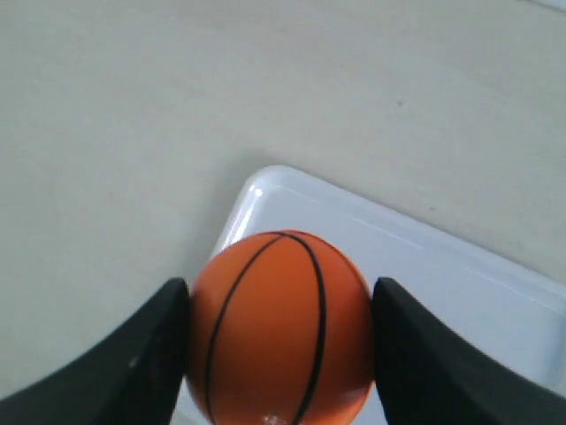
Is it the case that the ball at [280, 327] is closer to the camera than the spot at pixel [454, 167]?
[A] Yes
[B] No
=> [A] Yes
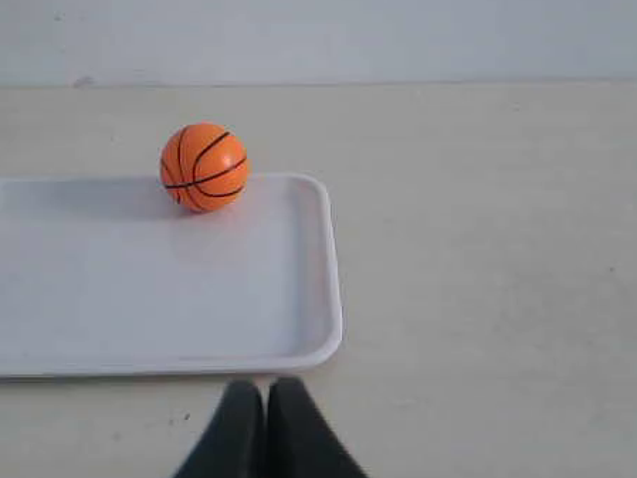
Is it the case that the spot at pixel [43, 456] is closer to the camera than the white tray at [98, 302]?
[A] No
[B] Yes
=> [B] Yes
